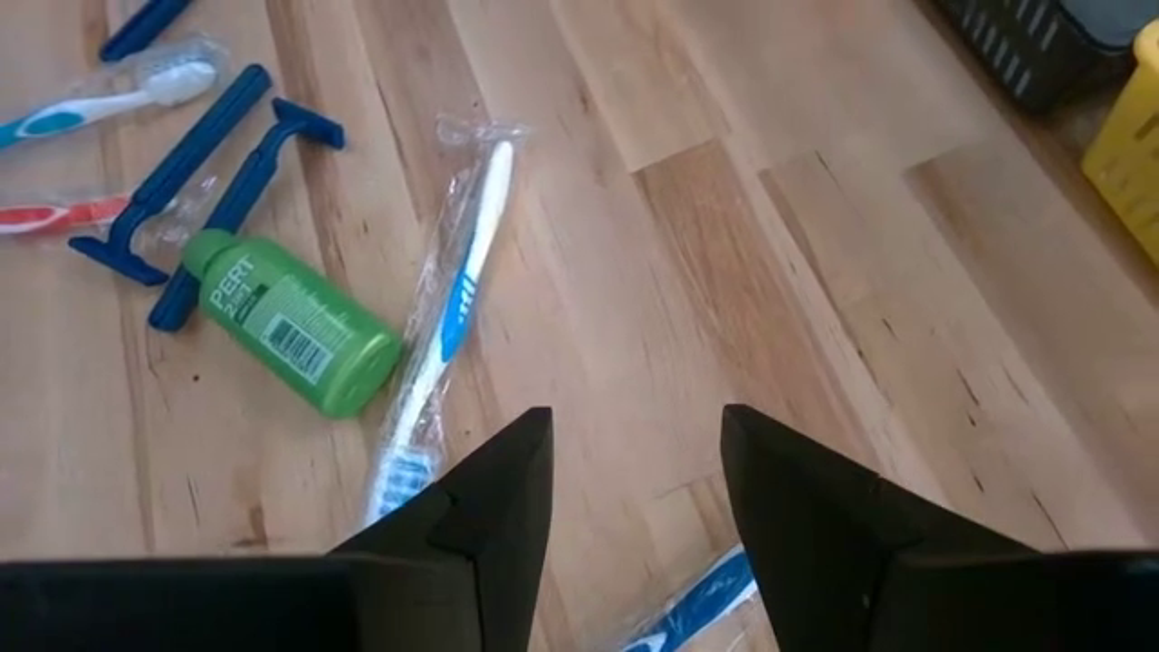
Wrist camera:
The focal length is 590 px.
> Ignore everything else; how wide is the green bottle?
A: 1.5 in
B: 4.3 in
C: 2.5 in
A
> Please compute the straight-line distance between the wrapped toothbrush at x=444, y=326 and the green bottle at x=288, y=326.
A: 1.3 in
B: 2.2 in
B
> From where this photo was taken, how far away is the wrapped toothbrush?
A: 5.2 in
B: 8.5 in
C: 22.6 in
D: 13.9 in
B
